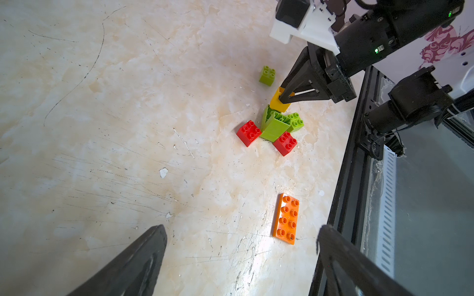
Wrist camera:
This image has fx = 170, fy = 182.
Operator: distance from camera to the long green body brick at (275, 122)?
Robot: 27.8 centimeters
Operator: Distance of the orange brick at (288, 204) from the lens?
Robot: 26.7 centimeters
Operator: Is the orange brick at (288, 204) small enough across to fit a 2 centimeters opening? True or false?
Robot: false
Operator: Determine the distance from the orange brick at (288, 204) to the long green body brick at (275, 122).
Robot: 12.6 centimeters
